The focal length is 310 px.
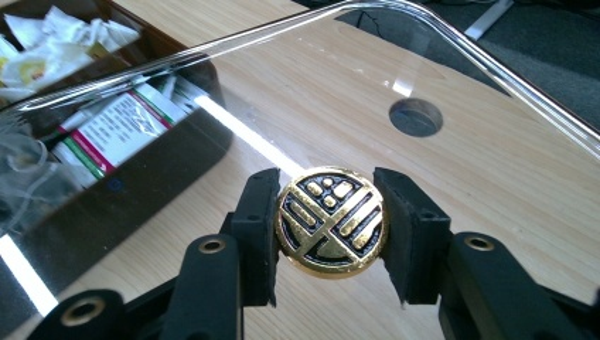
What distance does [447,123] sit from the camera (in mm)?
283

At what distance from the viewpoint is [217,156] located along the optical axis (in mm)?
256

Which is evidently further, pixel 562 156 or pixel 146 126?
pixel 562 156

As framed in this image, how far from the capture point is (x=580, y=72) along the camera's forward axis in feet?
4.112

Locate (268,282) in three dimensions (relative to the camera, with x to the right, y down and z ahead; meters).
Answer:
(-0.007, 0.026, 0.072)

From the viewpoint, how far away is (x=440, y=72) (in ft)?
1.059

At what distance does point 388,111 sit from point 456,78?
0.091 meters

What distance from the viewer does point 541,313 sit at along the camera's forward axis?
0.158ft

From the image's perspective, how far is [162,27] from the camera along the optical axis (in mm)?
378

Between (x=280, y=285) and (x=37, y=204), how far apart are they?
0.158 metres

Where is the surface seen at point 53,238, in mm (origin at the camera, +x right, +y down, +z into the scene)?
(-143, 40, 177)

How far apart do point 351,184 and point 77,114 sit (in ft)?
0.785

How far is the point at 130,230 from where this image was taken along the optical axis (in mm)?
224

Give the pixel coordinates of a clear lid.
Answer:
(487, 67)

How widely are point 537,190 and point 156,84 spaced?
1.038ft

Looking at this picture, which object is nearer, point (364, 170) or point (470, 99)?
point (364, 170)

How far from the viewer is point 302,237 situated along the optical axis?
0.244 ft
